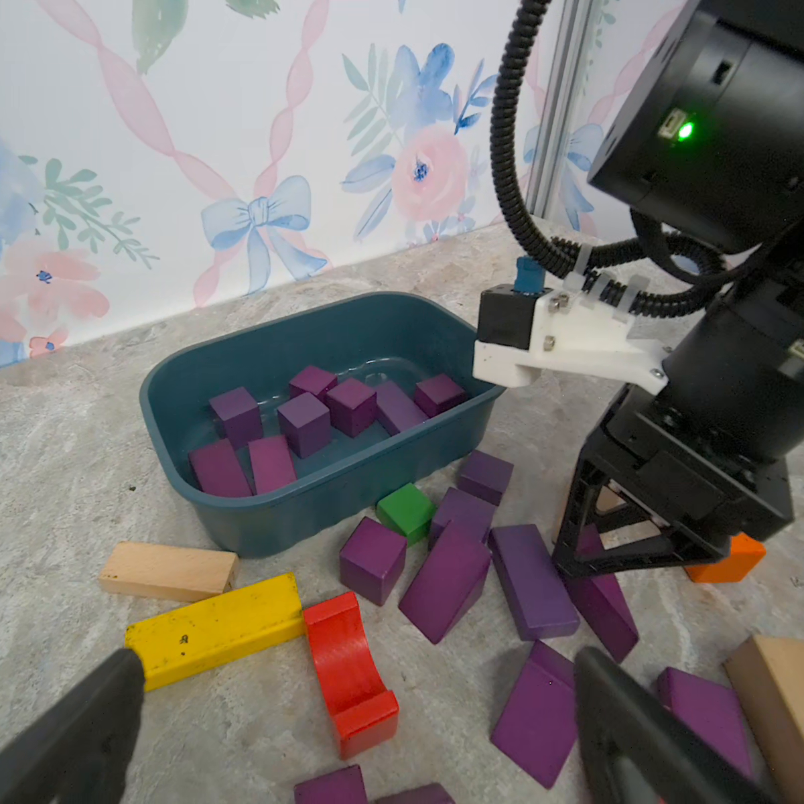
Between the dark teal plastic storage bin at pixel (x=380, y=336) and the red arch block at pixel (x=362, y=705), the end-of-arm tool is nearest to the red arch block.
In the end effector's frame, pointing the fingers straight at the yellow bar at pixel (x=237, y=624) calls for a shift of 6.4cm to the left and 11.2cm down.
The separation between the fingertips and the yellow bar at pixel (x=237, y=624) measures 16.3cm.
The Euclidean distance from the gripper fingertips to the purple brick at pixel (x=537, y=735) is 15.6cm.
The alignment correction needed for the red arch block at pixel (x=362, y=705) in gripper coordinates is 0.1cm to the right and 10.7cm down.
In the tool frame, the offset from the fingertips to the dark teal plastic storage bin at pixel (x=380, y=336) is 1.8cm to the right, 4.5cm down and 33.7cm forward.
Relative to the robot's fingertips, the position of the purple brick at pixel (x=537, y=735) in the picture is lower.
